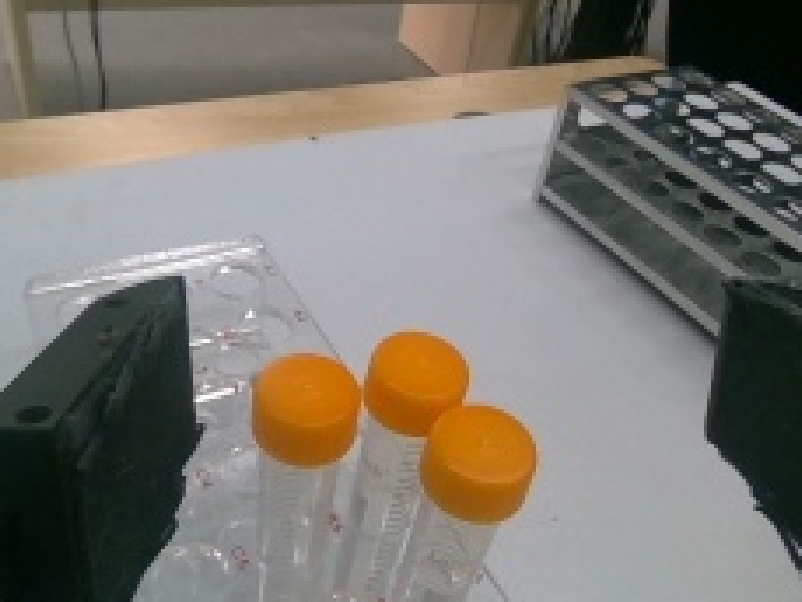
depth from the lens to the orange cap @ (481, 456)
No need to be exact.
5 inches or so.
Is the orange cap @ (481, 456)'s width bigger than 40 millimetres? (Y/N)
N.
